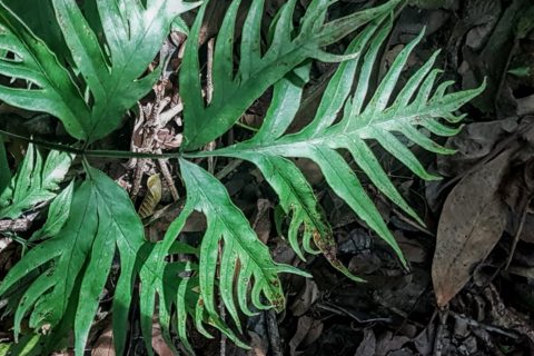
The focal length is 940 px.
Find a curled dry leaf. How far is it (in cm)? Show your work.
Location: (468, 227)
Edges: (438, 305), (504, 151)
Size in pixels = sqrt((504 - 438)^2 + (305 - 151)^2) = 168 px
Actual size ≈ 8.5 cm
Distance = focal length * actual size / size in pixels = 940 * 8.5 / 168 = 47.6 cm
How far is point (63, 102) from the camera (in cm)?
33.3
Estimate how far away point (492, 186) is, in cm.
47.7
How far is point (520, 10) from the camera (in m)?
0.474
